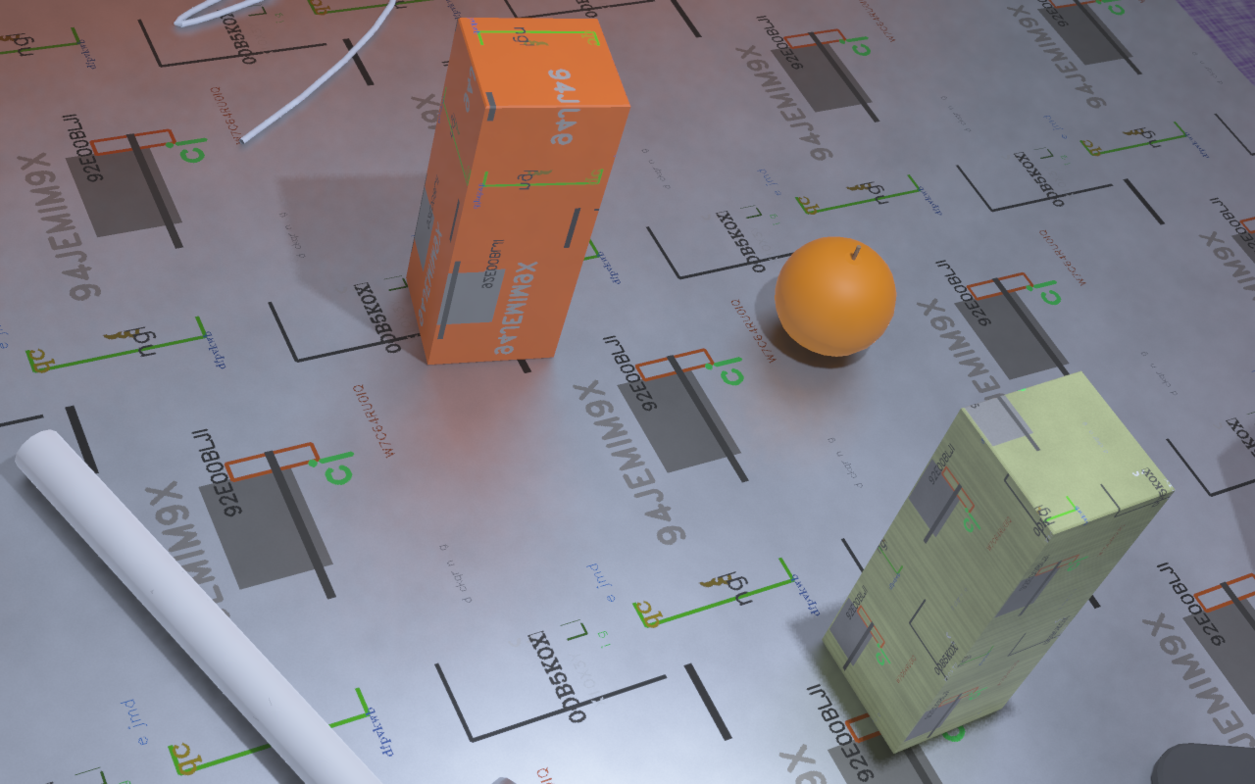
Input: Taking depth into account, what's the distance between pixel (557,13) and the box at pixel (992,557) in inches?
Output: Somewhere around 22.7 inches.
Input: Find the distance between pixel (258,51) and the camera. Use inches.
Output: Its depth is about 43.6 inches.
Input: Guess how far the box at pixel (992,557) is from the lens. Use inches.
Output: The depth is 30.6 inches.
Input: what is distance of pixel (787,737) to the camera
Use inches.
Output: The camera is 34.6 inches from pixel (787,737).
